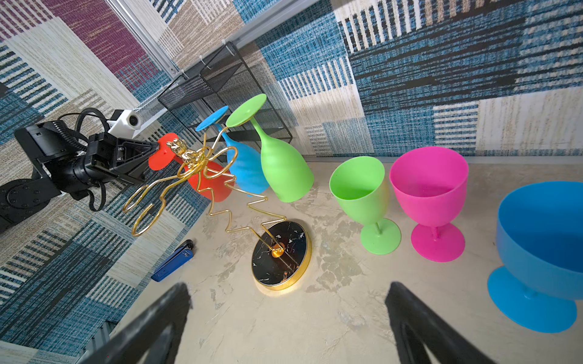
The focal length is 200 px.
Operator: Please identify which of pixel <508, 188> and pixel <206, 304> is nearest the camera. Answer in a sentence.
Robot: That would be pixel <508, 188>.
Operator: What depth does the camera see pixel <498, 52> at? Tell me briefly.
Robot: Approximately 31.6 centimetres.
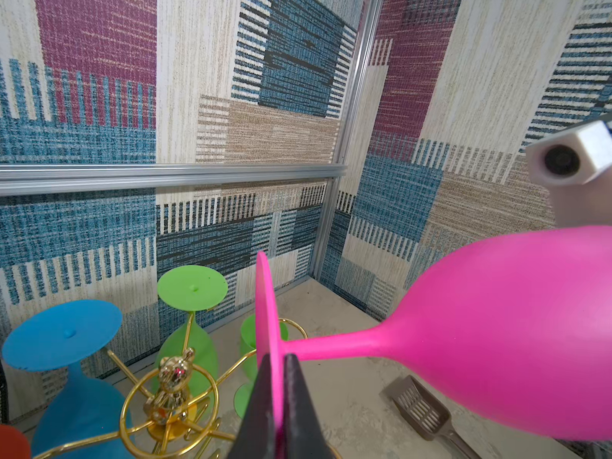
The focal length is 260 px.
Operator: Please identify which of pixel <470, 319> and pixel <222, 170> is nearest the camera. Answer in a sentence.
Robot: That would be pixel <470, 319>.
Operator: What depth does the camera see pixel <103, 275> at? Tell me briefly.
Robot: Approximately 42.8 centimetres.
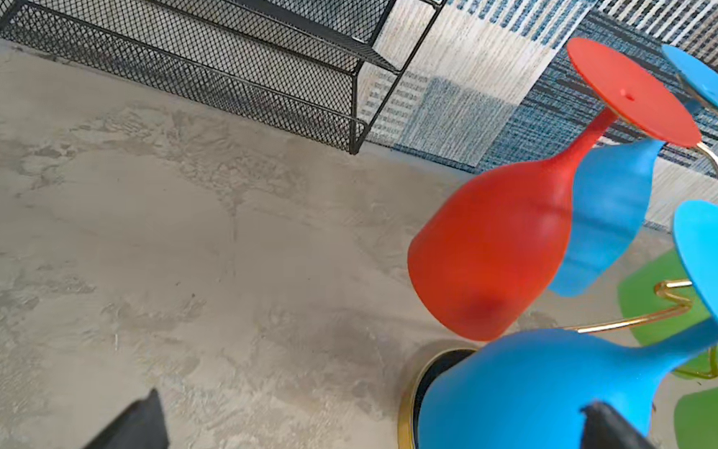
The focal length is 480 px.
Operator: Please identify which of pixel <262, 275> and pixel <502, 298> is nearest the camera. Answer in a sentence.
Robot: That would be pixel <502, 298>.
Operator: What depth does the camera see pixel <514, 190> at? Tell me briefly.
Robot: Approximately 27.7 centimetres.
